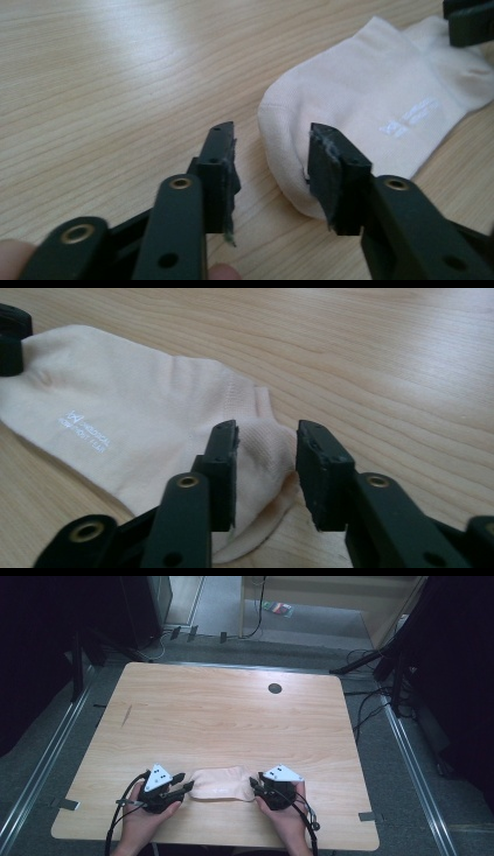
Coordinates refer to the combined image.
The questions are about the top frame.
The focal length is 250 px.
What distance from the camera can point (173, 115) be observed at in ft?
0.476

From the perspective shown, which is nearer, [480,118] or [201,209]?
[201,209]

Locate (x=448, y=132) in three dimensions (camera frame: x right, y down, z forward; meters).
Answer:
(0.125, -0.005, 0.156)

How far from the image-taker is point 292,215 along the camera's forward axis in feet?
0.390

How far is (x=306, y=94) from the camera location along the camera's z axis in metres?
0.135

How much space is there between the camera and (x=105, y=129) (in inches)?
5.34

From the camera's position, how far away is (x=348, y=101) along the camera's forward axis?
0.148m

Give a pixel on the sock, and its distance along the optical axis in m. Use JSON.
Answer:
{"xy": [373, 99], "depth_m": 0.155}

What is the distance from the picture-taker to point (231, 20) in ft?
0.670

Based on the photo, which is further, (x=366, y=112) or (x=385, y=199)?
(x=366, y=112)

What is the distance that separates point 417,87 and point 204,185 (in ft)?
0.535

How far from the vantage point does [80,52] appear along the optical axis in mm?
168

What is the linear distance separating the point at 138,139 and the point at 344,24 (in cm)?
19.2

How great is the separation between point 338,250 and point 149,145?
10.5cm

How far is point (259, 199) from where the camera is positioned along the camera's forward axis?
0.398ft

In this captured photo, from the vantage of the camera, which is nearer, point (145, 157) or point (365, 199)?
point (365, 199)

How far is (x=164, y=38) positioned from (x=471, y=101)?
0.714 ft

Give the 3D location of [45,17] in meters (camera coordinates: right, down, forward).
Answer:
(-0.148, -0.090, 0.185)
